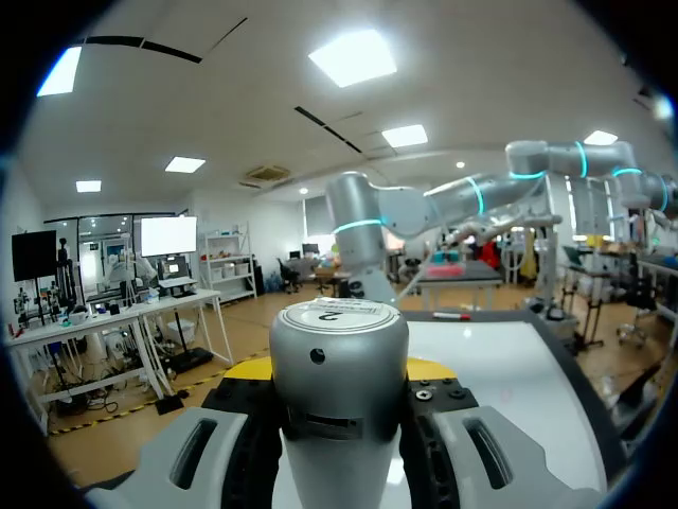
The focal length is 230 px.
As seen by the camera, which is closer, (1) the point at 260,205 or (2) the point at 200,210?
(2) the point at 200,210

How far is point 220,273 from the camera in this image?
13.793 feet

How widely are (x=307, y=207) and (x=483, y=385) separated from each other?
6.060m

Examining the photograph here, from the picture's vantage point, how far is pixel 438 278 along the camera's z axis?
1.590 meters

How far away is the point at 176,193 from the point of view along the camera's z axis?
3.941 meters

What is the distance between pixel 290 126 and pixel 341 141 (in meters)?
0.910

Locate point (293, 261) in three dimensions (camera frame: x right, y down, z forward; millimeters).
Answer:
(-1298, -22, 5700)

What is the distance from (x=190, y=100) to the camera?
1401 mm

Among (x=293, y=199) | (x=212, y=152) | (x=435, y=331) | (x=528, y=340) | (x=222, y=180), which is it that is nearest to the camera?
(x=528, y=340)

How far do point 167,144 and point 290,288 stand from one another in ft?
14.065

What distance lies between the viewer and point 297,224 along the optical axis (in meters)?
6.346

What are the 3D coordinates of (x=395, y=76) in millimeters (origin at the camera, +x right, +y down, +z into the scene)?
(503, -1817, 1600)

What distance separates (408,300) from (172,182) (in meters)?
5.239

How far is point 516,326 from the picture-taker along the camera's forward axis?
1.787 feet

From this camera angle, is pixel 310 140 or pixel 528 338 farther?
pixel 310 140

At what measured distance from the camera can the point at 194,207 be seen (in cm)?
399.4

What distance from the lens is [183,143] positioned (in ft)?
7.109

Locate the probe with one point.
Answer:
[339,339]
